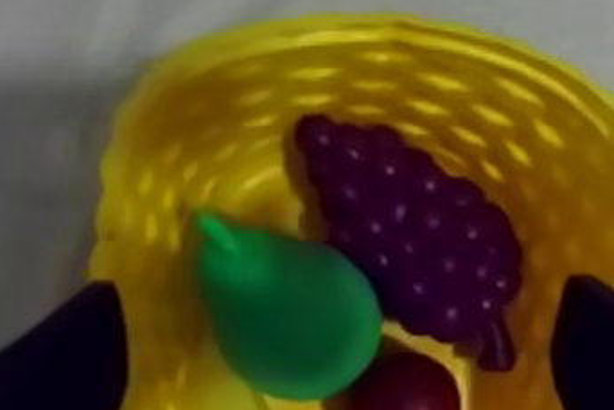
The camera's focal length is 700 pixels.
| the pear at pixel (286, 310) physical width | 7.4 centimeters. |
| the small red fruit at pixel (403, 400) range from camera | 25.9 centimeters. |
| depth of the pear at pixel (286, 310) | 26.3 centimeters. |
